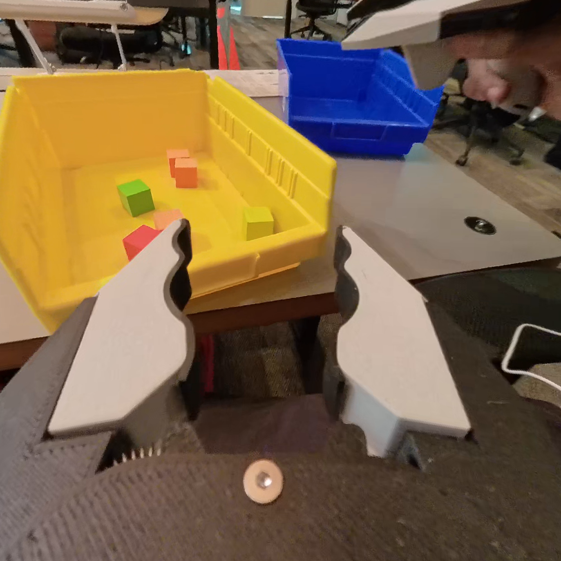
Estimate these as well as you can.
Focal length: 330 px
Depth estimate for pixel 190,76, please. Estimated at 39 cm.
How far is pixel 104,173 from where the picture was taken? I'd say 39 cm.
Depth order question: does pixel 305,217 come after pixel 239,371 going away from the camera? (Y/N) N
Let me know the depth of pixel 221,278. It's about 24 cm away.
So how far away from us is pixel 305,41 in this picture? The camera is 60 cm from pixel 305,41.
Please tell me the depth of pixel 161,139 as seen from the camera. Pixel 161,139 sits about 42 cm away.
